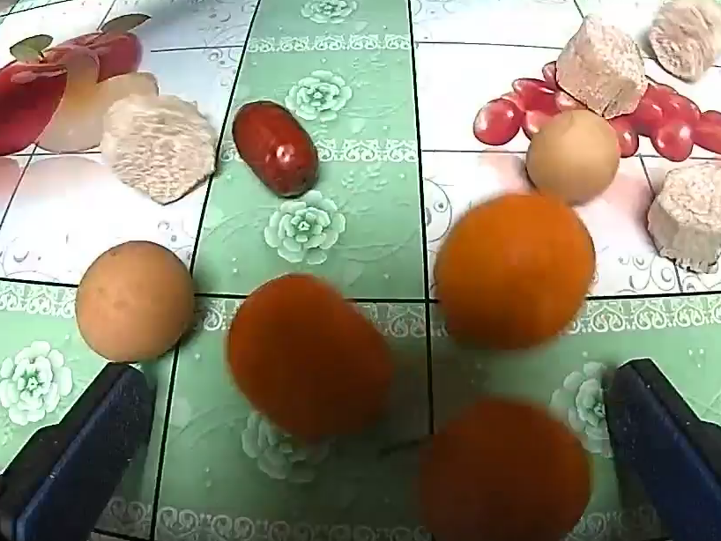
Quick check: width of the big orange at (x=515, y=269)? Answer: 3.4 centimetres, roughly.
Quick check: width of the red date at (x=274, y=145)? Answer: 1.7 centimetres, roughly.
How far would I have to move to get from the pale round fruit at (x=137, y=289) to the big orange at (x=515, y=269) in a straight line? Answer: Somewhere around 7.7 centimetres.
